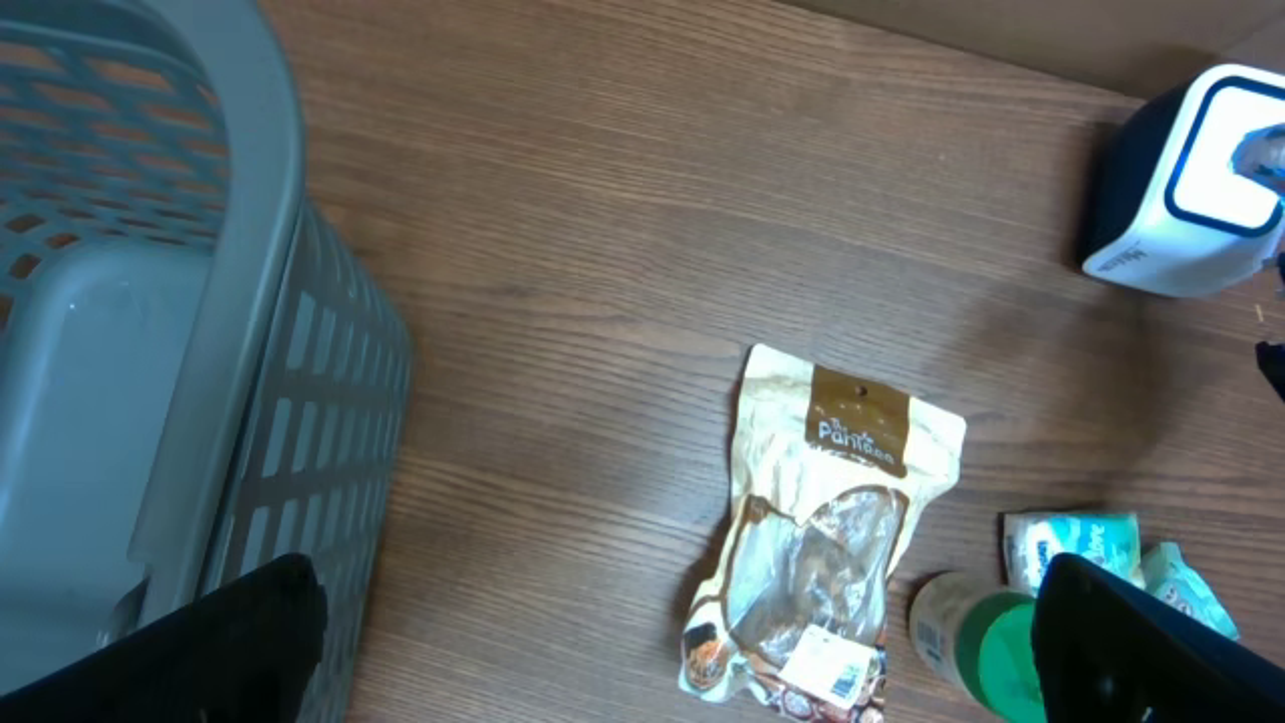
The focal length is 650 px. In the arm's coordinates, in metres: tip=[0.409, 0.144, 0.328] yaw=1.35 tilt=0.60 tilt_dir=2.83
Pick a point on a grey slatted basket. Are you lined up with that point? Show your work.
Grey slatted basket: pixel (203, 328)
Going straight down, the gripper lands at: (610, 488)
Error right in the picture ≈ -0.101 m
Error up in the picture ≈ 0.049 m
Picture right, in the arm's axes = (cos(yaw), sin(yaw)) = (cos(1.35), sin(1.35)) = (0.219, 0.976)
Picture up, in the arm's axes = (-sin(yaw), cos(yaw)) = (-0.976, 0.219)
Move = error right × picture right + error up × picture up = -0.101 × (0.219, 0.976) + 0.049 × (-0.976, 0.219) = (-0.070, -0.088) m
New position = tip + move = (0.409, 0.144) + (-0.070, -0.088) = (0.339, 0.056) m
Length of the move = √((-0.070)² + (-0.088)²) = 0.112 m
Lined up (within 0.02 m)? 0.112 ≥ 0.02, so no
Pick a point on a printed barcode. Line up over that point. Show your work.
Printed barcode: pixel (846, 683)
Going straight down, the gripper lands at: (610, 488)
Error right in the picture ≈ 0.142 m
Error up in the picture ≈ -0.113 m
Picture right, in the arm's axes = (cos(yaw), sin(yaw)) = (cos(1.35), sin(1.35)) = (0.219, 0.976)
Picture up, in the arm's axes = (-sin(yaw), cos(yaw)) = (-0.976, 0.219)
Move = error right × picture right + error up × picture up = 0.142 × (0.219, 0.976) + (-0.113) × (-0.976, 0.219) = (0.141, 0.114) m
New position = tip + move = (0.409, 0.144) + (0.141, 0.114) = (0.550, 0.258) m
Length of the move = √(0.141² + 0.114²) = 0.181 m
Lined up to begin with (within 0.02 m)? 0.181 ≥ 0.02, so no
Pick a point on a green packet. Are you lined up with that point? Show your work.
Green packet: pixel (1041, 533)
Going straight down, the gripper lands at: (610, 488)
Error right in the picture ≈ 0.271 m
Error up in the picture ≈ -0.025 m
Picture right, in the arm's axes = (cos(yaw), sin(yaw)) = (cos(1.35), sin(1.35)) = (0.219, 0.976)
Picture up, in the arm's axes = (-sin(yaw), cos(yaw)) = (-0.976, 0.219)
Move = error right × picture right + error up × picture up = 0.271 × (0.219, 0.976) + (-0.025) × (-0.976, 0.219) = (0.084, 0.259) m
New position = tip + move = (0.409, 0.144) + (0.084, 0.259) = (0.493, 0.403) m
Length of the move = √(0.084² + 0.259²) = 0.272 m
Lined up (within 0.02 m)? 0.272 ≥ 0.02, so no
